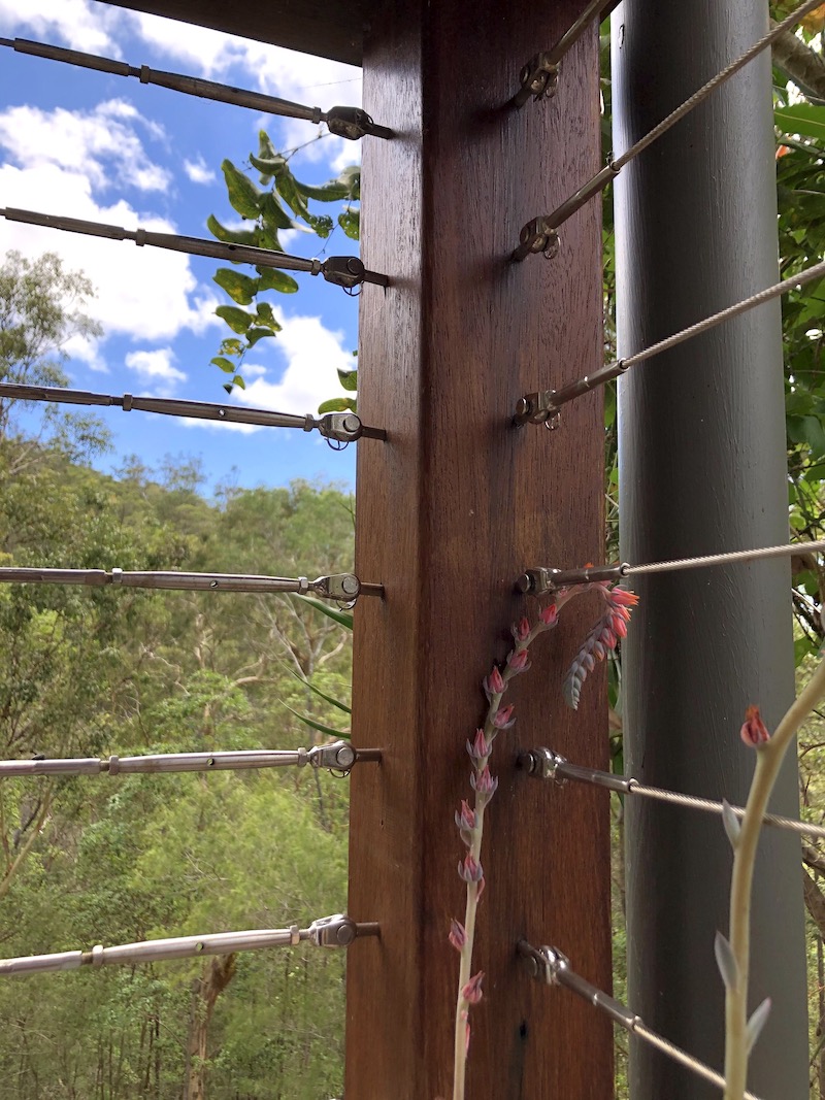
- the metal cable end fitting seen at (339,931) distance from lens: 612 millimeters.
